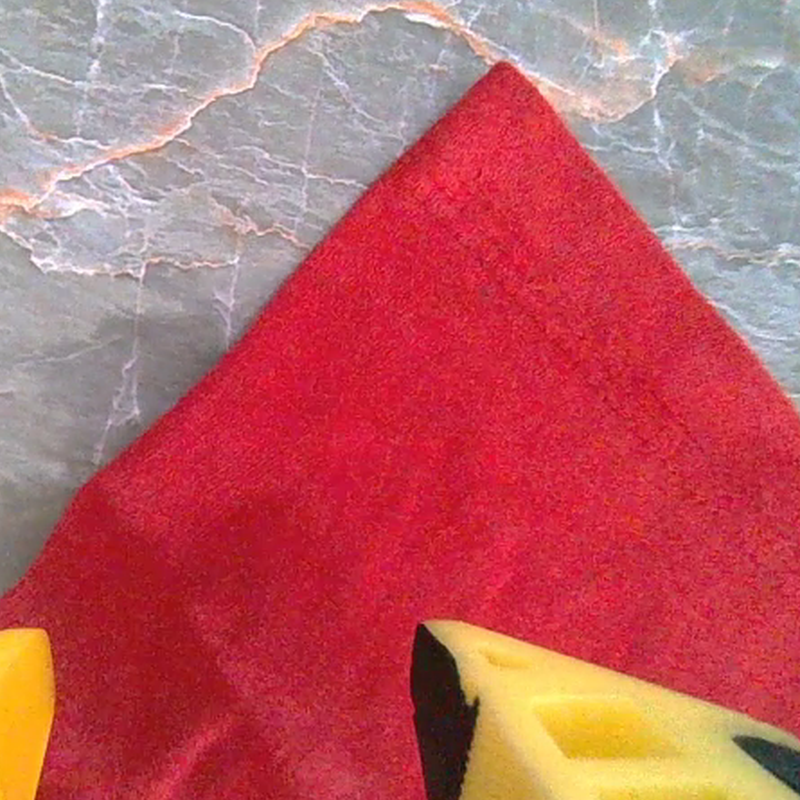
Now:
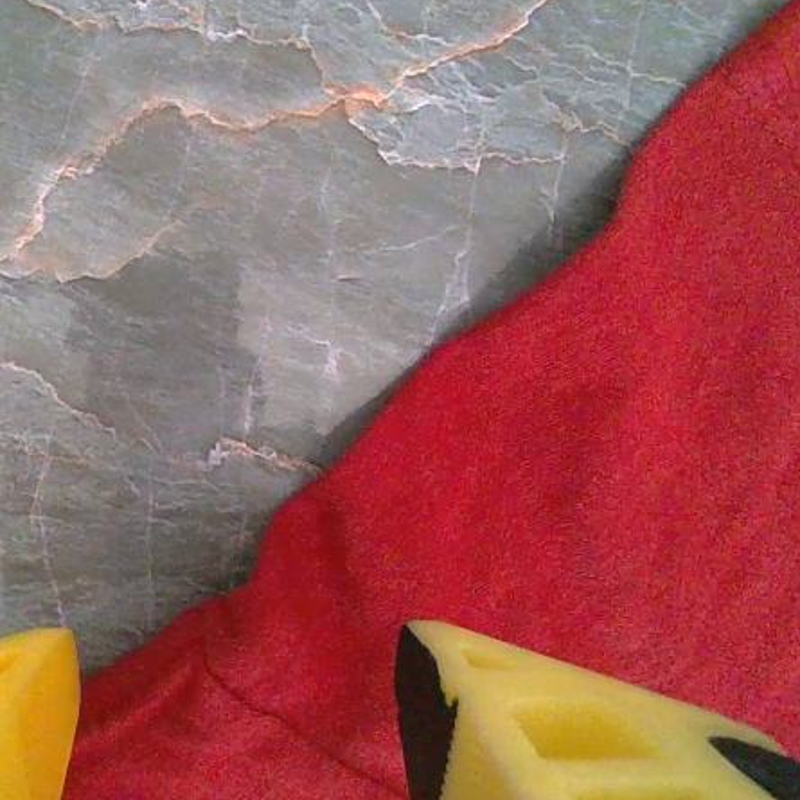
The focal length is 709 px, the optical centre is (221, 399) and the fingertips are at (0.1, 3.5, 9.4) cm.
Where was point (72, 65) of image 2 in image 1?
out of view
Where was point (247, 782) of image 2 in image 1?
out of view
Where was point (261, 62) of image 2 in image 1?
out of view
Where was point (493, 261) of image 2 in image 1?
[165, 371]
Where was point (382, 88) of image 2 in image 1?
[32, 194]
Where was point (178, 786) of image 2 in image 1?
out of view
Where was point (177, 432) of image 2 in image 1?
out of view
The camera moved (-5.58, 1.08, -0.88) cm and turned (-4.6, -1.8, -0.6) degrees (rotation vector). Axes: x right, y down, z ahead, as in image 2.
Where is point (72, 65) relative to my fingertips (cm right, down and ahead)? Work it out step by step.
Same point in image 1: out of view, so can't triangulate
Depth ≈ 11.9 cm
Right of the camera = (x − centre x) × depth ÷ focal length = (72 − 221) × 11.9 ÷ 709 = -2.5 cm
Down from the camera = (y − centre y) × depth ÷ focal length = (65 − 399) × 11.9 ÷ 709 = -5.6 cm
From the fingertips = (right, down, depth) − fingertips = (-2.5, -5.6, 11.9) − (0.1, 3.5, 9.4) = (-2.6, -9.1, 2.5) cm
Between the fingers? no
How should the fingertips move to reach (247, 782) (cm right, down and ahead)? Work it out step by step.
Same point in image 1: out of view, so can't triangulate
Depth ≈ 12.9 cm
Right of the camera = (x − centre x) × depth ÷ focal length = (247 − 221) × 12.9 ÷ 709 = 0.5 cm
Down from the camera = (y − centre y) × depth ÷ focal length = (782 − 399) × 12.9 ÷ 709 = 7.0 cm
From the fingertips = (right, down, depth) − fingertips = (0.5, 7.0, 12.9) − (0.1, 3.5, 9.4) = (0.4, 3.5, 3.5) cm
Between the fingers? no
